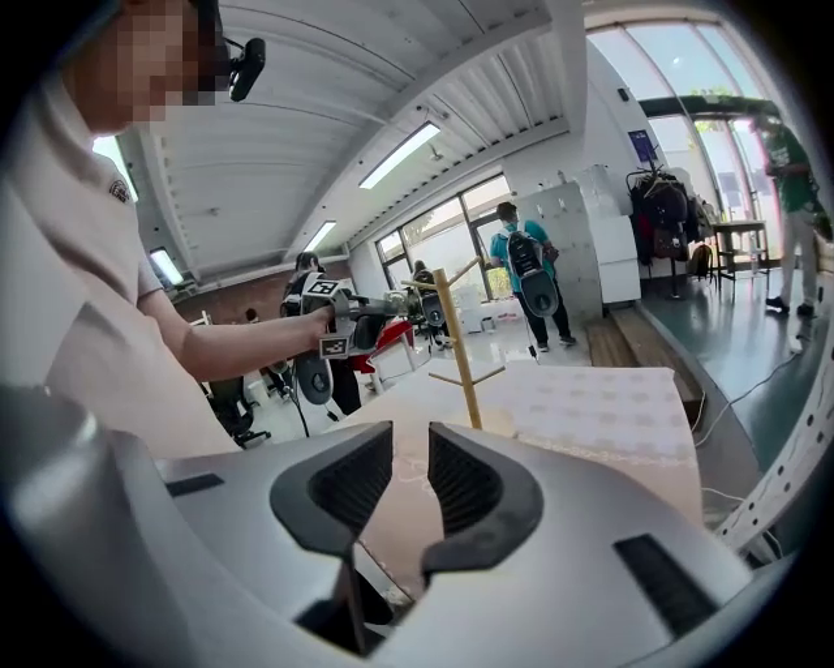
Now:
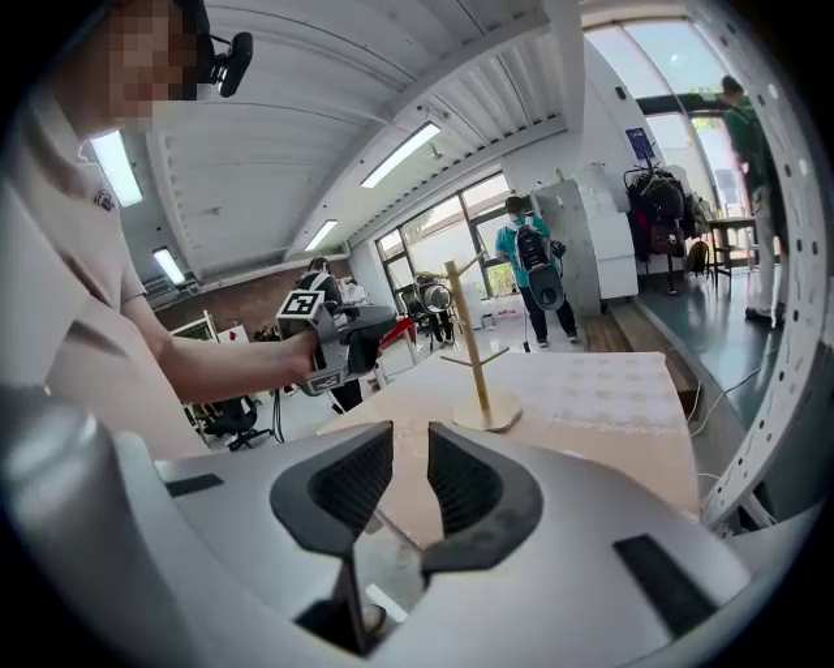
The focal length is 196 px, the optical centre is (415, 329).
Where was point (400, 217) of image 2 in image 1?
[400, 218]
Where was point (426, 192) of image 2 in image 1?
[426, 193]
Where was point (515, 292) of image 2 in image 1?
[514, 296]
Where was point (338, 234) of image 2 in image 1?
[337, 235]
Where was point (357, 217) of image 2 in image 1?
[357, 218]
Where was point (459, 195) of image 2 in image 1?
[459, 196]
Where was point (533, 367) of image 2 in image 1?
[533, 381]
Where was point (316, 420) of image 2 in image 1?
[312, 424]
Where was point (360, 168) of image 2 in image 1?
[358, 169]
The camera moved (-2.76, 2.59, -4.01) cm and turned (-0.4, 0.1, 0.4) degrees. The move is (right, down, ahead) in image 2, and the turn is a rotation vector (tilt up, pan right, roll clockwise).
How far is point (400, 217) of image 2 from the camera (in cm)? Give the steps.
Same point in image 1: (400, 218)
Lens distortion: too large to triangulate
Depth by eye: about 426.8 cm
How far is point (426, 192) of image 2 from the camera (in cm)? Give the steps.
Same point in image 1: (426, 193)
Lens distortion: too large to triangulate
Depth by eye: about 349.0 cm
